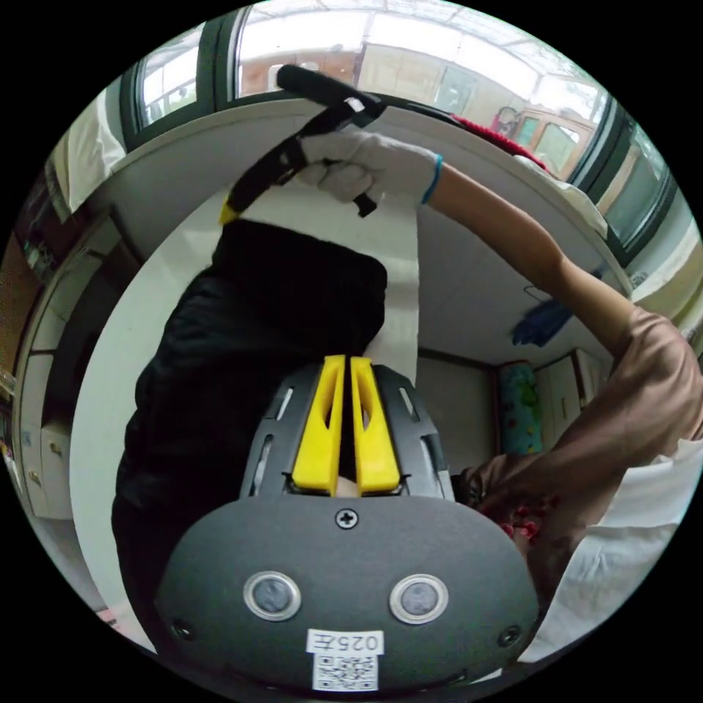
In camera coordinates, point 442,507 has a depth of 46 mm.
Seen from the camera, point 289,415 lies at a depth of 82 mm.
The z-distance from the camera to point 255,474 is 60 mm.
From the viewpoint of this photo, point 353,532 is 42 mm away.
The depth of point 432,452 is 68 mm.
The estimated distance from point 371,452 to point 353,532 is 31 mm.
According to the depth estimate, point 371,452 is 70 mm from the camera.
